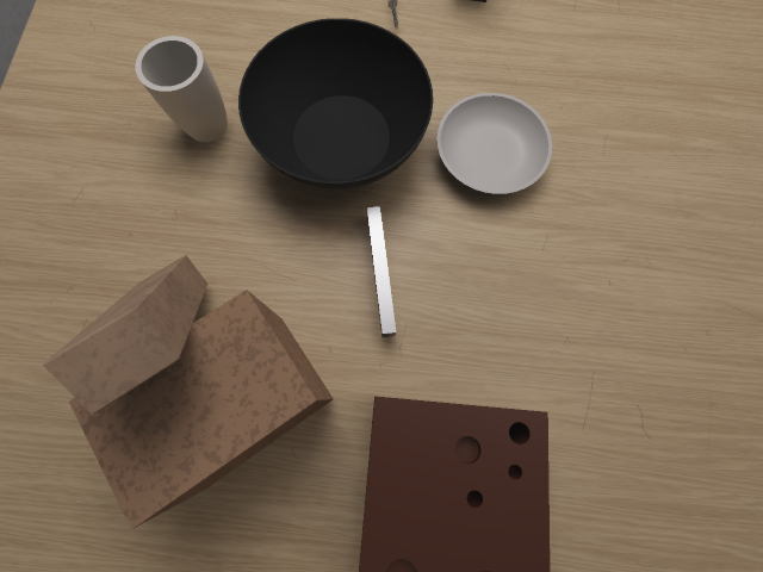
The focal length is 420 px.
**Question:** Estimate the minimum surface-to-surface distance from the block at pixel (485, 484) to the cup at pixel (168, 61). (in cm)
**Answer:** 25.4 cm

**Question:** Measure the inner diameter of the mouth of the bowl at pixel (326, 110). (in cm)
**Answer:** 14.5 cm

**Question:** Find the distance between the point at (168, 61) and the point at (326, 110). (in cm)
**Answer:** 12.7 cm

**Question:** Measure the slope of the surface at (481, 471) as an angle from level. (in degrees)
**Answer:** 0°

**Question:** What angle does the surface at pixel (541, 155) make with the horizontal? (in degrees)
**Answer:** 50°

